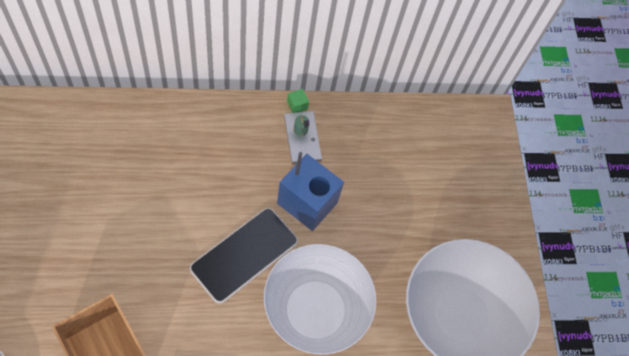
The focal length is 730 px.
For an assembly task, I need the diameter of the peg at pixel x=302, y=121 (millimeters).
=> About 24 mm.
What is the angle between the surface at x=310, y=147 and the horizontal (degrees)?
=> About 0°.
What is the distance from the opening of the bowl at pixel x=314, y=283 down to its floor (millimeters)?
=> About 63 mm.
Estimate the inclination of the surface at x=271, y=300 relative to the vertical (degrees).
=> About 27°.
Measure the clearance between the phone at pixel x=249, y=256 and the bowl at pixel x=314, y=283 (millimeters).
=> About 40 mm.
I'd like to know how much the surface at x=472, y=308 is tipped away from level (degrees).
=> About 0°.
